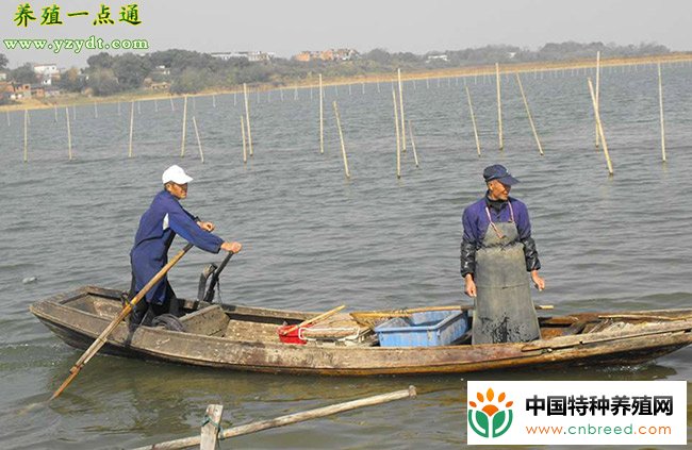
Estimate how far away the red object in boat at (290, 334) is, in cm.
940.6
